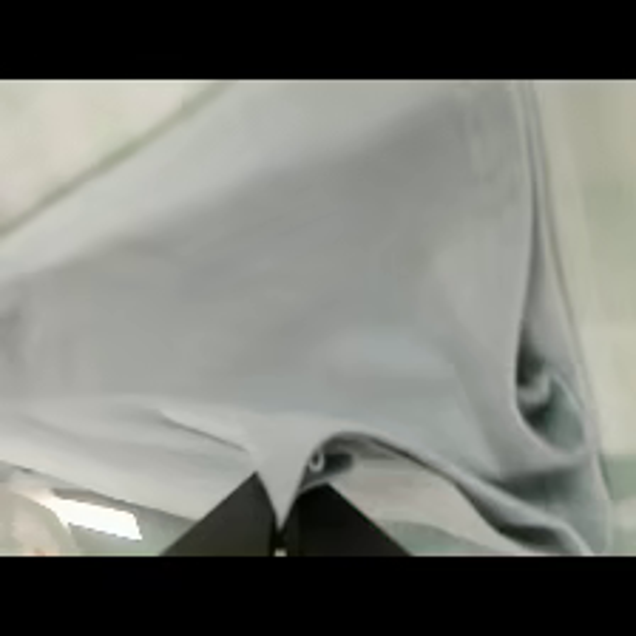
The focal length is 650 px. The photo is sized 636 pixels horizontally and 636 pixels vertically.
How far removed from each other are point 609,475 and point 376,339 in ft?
0.309

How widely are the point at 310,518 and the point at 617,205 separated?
12.6cm

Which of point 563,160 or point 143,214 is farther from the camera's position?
point 143,214

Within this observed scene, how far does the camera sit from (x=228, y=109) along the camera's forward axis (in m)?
0.270

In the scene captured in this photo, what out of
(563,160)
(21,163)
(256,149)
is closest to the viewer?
(563,160)

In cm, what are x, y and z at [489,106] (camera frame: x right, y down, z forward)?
(6.6, -7.6, 20.2)

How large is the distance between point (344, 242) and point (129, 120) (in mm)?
138

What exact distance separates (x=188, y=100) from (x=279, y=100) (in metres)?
0.054

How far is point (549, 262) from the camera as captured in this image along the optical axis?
205 mm

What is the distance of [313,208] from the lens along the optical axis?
0.839 feet

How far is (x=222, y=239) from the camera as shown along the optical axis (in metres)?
0.287

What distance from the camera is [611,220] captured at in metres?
0.189

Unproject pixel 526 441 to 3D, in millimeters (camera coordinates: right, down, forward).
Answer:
(89, 31, 231)

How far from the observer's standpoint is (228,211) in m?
0.280

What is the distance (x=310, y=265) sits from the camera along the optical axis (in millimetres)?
266

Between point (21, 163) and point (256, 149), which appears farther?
point (21, 163)

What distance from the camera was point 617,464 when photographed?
0.696 feet

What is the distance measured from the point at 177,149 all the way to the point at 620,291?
19.6cm

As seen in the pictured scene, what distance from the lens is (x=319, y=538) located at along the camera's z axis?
14.1cm

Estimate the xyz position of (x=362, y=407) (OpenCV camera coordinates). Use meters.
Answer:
(0.036, 0.023, 0.272)

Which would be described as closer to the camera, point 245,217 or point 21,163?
point 245,217

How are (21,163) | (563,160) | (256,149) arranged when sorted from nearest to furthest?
(563,160) → (256,149) → (21,163)

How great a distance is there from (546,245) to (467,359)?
0.050 metres
